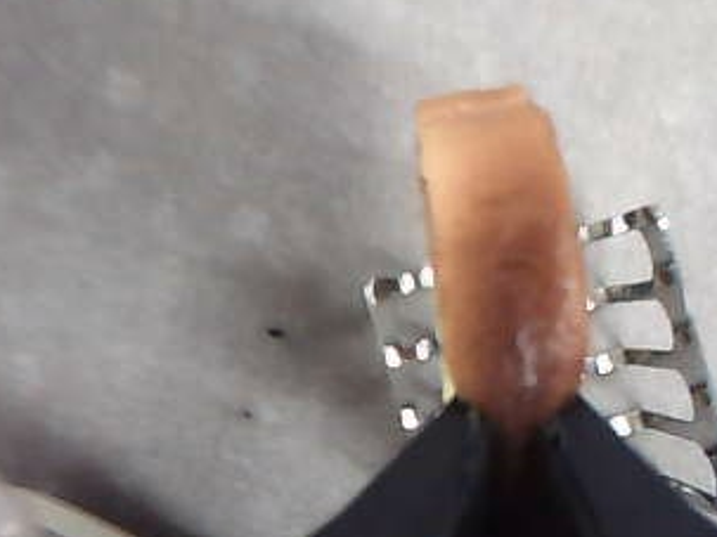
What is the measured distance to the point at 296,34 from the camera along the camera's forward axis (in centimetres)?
32.8

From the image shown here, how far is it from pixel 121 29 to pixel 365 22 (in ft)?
0.237

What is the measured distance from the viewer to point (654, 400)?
31.6 centimetres

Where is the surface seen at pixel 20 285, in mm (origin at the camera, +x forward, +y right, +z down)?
(334, -97, 4)

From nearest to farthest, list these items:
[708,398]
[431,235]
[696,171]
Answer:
[431,235] → [708,398] → [696,171]

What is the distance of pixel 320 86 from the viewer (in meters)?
0.327

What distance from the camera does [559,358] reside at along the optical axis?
0.116 m

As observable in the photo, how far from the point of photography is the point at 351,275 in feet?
1.069

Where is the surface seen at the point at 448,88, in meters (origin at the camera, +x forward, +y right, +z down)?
(0.324, 0.027, -0.055)

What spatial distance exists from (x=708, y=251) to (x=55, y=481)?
8.00 inches

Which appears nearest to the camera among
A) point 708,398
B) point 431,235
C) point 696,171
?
point 431,235

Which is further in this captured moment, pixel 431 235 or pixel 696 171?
pixel 696 171

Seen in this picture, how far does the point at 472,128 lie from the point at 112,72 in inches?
8.95

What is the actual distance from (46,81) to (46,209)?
0.125 feet

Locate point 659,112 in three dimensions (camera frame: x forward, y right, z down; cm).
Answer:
(31.8, 9.2, -4.8)

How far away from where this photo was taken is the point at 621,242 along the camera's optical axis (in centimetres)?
31.7

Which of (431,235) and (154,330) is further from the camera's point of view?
(154,330)

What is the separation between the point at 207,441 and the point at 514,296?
8.85 inches

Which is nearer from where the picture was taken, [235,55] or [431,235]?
[431,235]

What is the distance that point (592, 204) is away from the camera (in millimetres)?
320

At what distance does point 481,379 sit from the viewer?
117 mm

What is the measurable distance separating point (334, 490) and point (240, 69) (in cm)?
12.8

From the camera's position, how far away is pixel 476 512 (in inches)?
3.99
